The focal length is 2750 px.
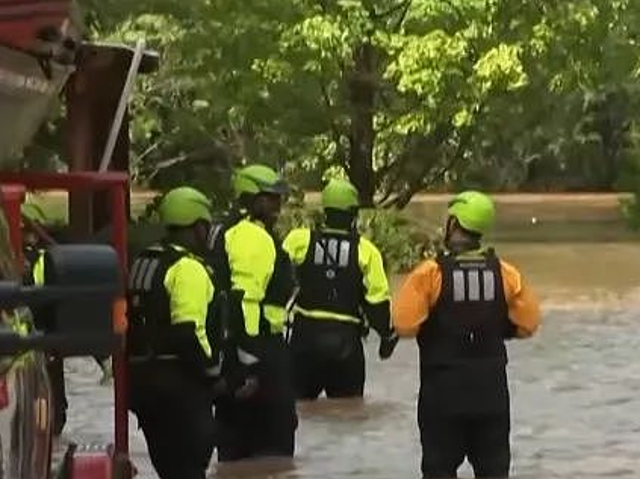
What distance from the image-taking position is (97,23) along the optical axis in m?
38.3

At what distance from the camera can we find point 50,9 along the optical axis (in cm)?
1309

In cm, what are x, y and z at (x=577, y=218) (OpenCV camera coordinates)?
(689, -57, 7351)

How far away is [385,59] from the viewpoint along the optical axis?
49.5 metres

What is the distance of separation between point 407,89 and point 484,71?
4.47ft

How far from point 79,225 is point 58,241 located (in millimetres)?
235

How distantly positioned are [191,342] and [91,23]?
917 inches

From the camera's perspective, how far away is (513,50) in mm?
47596

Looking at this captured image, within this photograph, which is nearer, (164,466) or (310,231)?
(164,466)

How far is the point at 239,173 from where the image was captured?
16.7 metres

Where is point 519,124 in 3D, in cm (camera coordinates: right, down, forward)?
(385, -222, 5299)

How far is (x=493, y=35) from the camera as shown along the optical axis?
157ft

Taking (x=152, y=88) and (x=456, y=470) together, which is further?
(x=152, y=88)

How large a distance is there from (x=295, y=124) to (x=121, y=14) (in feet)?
20.1

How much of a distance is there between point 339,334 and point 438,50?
1089 inches

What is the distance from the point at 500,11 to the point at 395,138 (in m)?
4.26

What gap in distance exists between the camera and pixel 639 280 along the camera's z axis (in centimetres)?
4132

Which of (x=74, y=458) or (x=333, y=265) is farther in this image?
(x=333, y=265)

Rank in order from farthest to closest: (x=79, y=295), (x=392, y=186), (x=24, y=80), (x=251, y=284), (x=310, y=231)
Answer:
(x=392, y=186) → (x=310, y=231) → (x=251, y=284) → (x=24, y=80) → (x=79, y=295)

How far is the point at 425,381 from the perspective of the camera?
584 inches

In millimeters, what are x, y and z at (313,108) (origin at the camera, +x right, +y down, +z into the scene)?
(-105, -2334, 48932)

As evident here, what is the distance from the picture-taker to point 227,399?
16197 mm

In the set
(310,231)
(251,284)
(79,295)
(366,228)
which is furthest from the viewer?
(366,228)
